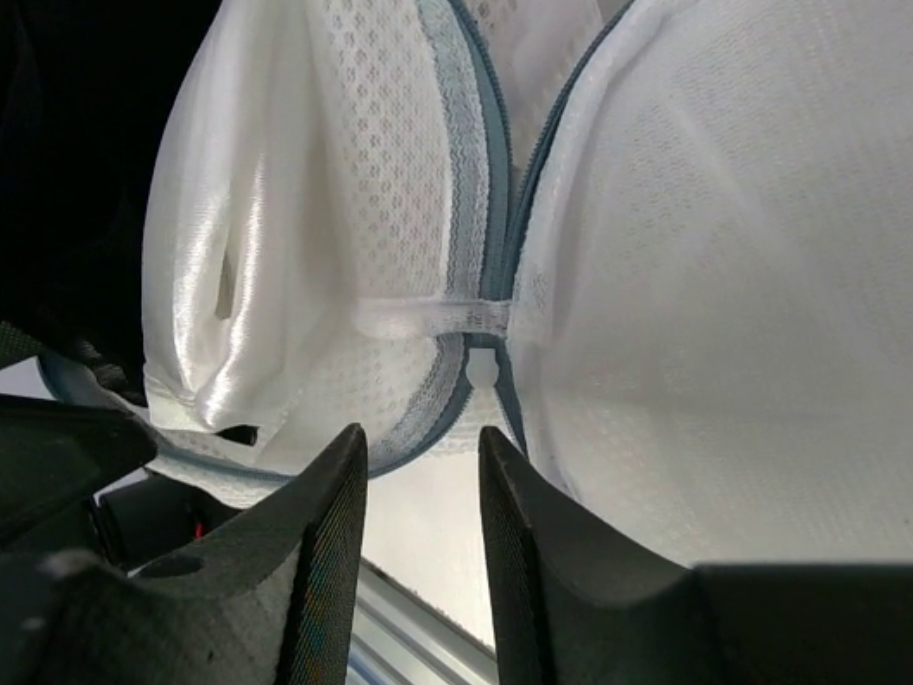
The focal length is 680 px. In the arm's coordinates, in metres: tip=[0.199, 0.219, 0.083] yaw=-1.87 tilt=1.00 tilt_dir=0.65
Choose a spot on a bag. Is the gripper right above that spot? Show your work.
Bag: at (708, 301)
Going straight down, the gripper lands at: (588, 378)
Gap right in the picture: about 0.026 m
Gap up in the picture: about 0.027 m
Picture right, in the arm's axes = (cos(yaw), sin(yaw)) = (cos(-1.87), sin(-1.87)) = (-0.295, -0.956)
Picture up, in the arm's axes = (-sin(yaw), cos(yaw)) = (0.956, -0.295)
Move = gap right * picture right + gap up * picture up = 0.026 * (-0.295, -0.956) + 0.027 * (0.956, -0.295) = (0.018, -0.033) m
New position = tip + move = (0.199, 0.219) + (0.018, -0.033) = (0.217, 0.186) m
Length of the move = sqrt(0.018^2 + (-0.033)^2) = 0.038 m
Lined up (within 0.02 m)? 0.038 >= 0.02, so no
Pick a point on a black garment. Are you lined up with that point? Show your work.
Black garment: at (97, 25)
Going straight down, the gripper lands at: (588, 378)
Gap right in the picture: about -0.084 m
Gap up in the picture: about 0.087 m
Picture right, in the arm's axes = (cos(yaw), sin(yaw)) = (cos(-1.87), sin(-1.87)) = (-0.295, -0.956)
Picture up, in the arm's axes = (-sin(yaw), cos(yaw)) = (0.956, -0.295)
Move = gap right * picture right + gap up * picture up = -0.084 * (-0.295, -0.956) + 0.087 * (0.956, -0.295) = (0.108, 0.055) m
New position = tip + move = (0.199, 0.219) + (0.108, 0.055) = (0.307, 0.274) m
Length of the move = sqrt(0.108^2 + 0.055^2) = 0.121 m
Lined up (within 0.02 m)? 0.121 >= 0.02, so no
